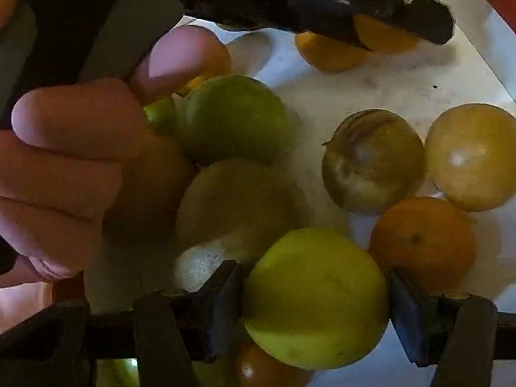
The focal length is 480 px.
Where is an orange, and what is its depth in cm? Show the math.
Pixel: (425, 237)
Edge pixels: (378, 218), (473, 262)
Size in the image = sqrt((473 - 378)**2 + (262 - 218)**2) = 105 px
Real size ~ 4.0 cm
Depth = focal length * real size / size in the image = 480 * 4.0 / 105 = 18.3 cm
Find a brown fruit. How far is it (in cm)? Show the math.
Pixel: (477, 147)
Edge pixels: (477, 104), (477, 210)
Size in the image = 210 - 104 = 106 px
Real size ~ 4.2 cm
Depth = focal length * real size / size in the image = 480 * 4.2 / 106 = 19.0 cm
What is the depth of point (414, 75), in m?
0.25
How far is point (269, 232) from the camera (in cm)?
18.0
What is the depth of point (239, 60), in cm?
28.8
